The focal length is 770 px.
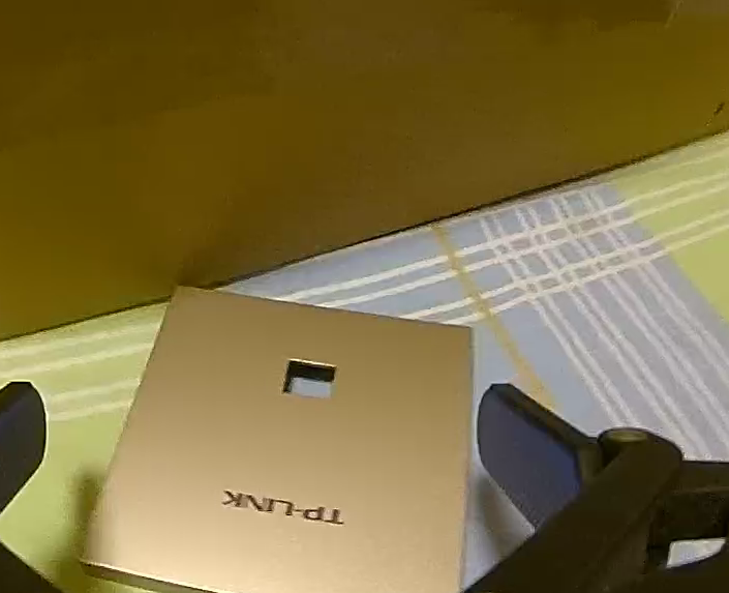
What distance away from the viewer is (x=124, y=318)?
215 millimetres

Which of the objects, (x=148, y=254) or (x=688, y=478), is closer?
(x=688, y=478)

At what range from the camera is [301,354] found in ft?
0.67

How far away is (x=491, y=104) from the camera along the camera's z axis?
218 mm

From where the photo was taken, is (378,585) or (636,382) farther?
(636,382)

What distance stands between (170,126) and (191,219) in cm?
3.3

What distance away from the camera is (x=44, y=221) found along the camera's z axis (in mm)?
176

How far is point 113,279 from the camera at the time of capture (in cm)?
20.3

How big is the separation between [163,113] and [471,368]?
0.343 ft

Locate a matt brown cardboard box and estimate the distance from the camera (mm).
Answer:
[282, 16], 162 mm

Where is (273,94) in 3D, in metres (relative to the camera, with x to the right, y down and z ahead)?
(-0.021, -0.048, 0.178)

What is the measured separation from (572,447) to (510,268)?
139 millimetres

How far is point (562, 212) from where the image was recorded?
266 mm

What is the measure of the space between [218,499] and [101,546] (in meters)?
0.03

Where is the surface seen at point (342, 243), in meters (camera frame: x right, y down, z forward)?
(-0.007, -0.016, 0.238)

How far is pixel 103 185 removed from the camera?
17.6 centimetres

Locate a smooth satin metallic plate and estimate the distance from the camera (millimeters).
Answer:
(292, 461), 184 millimeters

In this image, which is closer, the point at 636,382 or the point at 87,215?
the point at 87,215

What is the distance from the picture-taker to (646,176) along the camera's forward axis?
284mm
